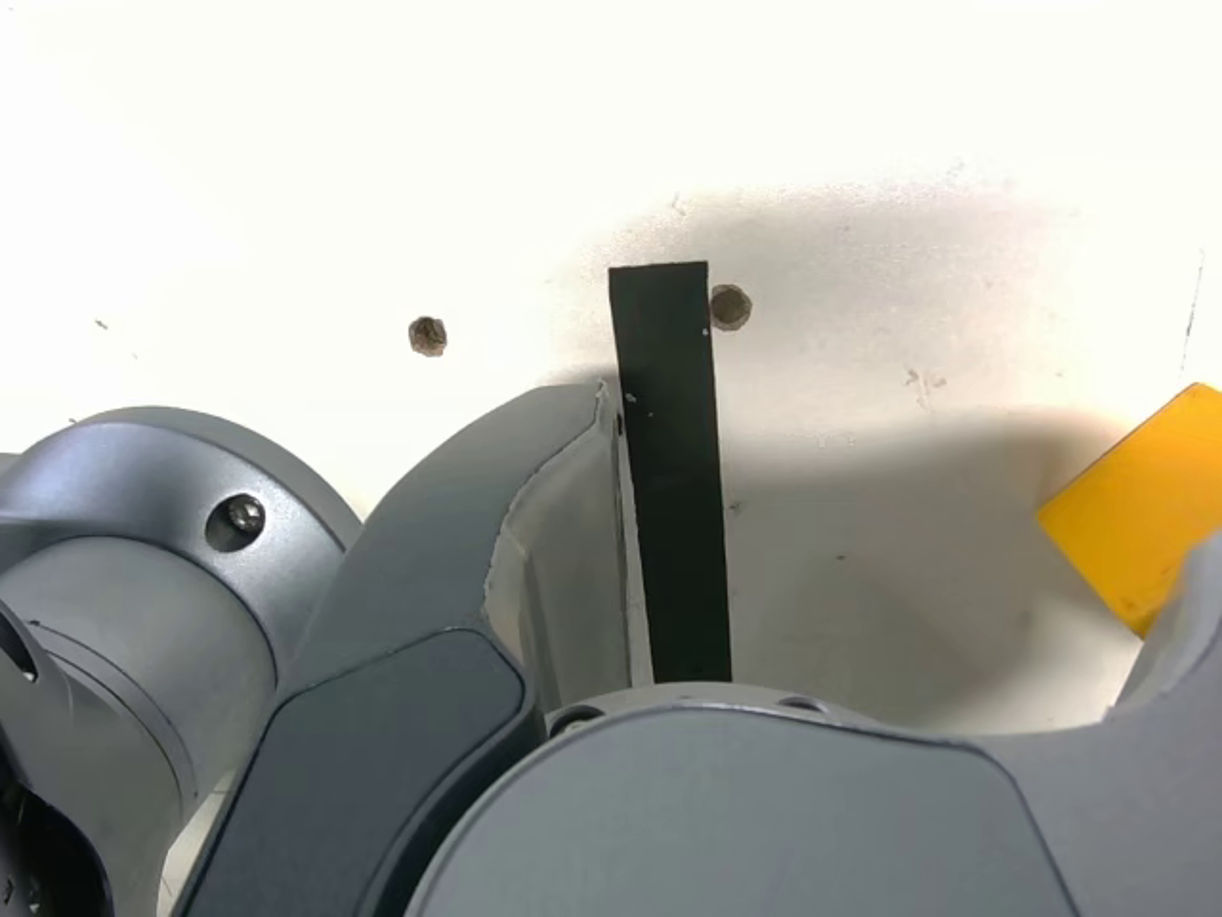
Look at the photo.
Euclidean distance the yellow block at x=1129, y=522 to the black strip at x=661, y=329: 10 cm
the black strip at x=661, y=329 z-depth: 15 cm
